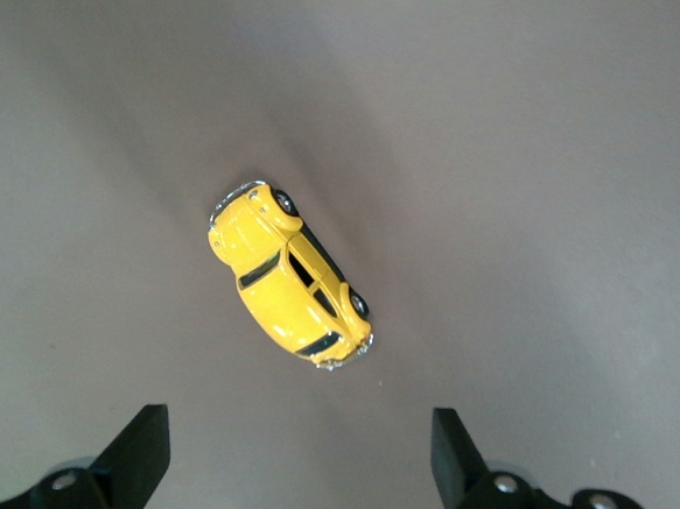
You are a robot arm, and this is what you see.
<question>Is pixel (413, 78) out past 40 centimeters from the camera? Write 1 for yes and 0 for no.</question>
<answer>0</answer>
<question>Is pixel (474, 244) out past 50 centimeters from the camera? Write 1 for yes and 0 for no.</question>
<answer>0</answer>
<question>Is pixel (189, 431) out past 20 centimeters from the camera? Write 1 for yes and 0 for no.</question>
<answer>1</answer>
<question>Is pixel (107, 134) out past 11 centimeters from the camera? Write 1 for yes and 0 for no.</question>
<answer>1</answer>
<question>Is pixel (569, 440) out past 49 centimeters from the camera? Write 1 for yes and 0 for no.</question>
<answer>0</answer>
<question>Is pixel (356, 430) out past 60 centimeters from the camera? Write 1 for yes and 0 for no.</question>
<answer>0</answer>
